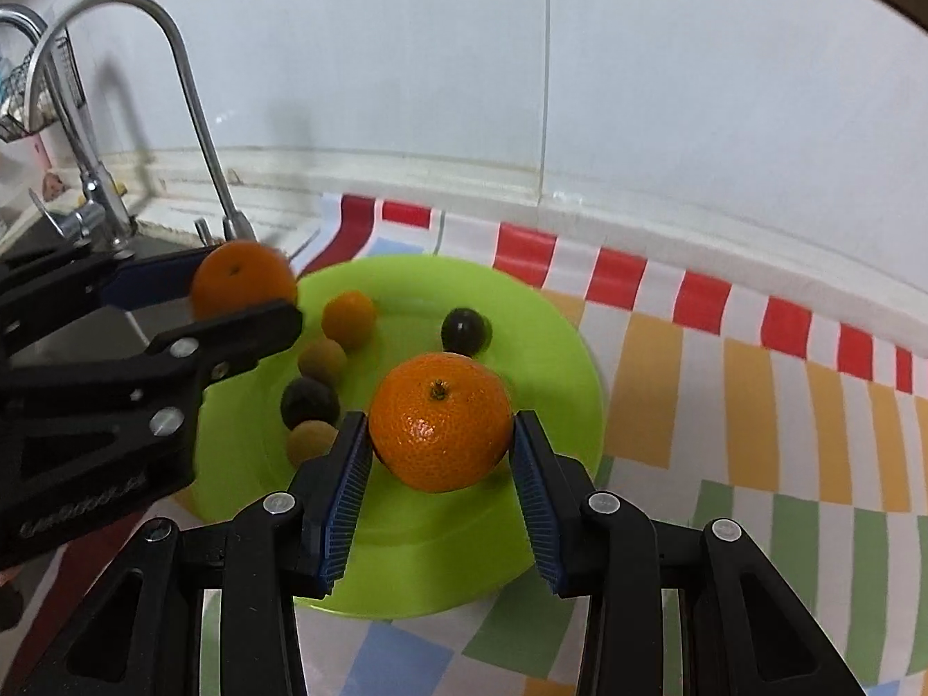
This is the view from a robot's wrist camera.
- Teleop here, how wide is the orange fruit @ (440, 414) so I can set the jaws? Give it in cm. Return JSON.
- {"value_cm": 4}
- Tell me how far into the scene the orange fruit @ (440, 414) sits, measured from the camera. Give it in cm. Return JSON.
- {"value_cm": 10}
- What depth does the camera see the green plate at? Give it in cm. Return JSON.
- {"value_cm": 16}
